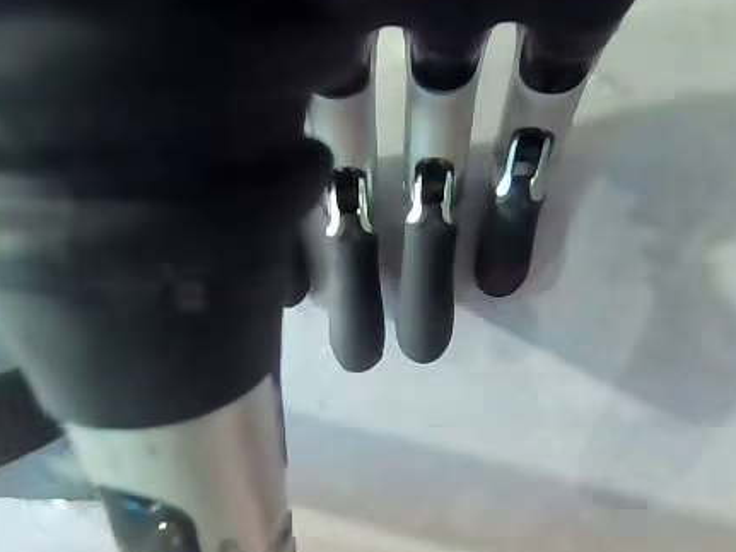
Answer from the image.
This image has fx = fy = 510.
### depth from camera for the point at x=362, y=440
(in inches) A rough figure will do.
6 in

### I'd like the distance from the camera to the point at x=414, y=94. (in inches) A rough figure will do.
5 in

### Quick one: the point at x=690, y=539 or the point at x=166, y=460, which is farther out from the camera?
The point at x=690, y=539

### Please determine how far apart the point at x=528, y=320 and the point at x=166, y=460 are. (in inches) A rough figure will do.
4 in

### What is the distance between the point at x=455, y=175 and the point at x=414, y=94, measured point to point? (in inches) A rough figure will do.
1 in

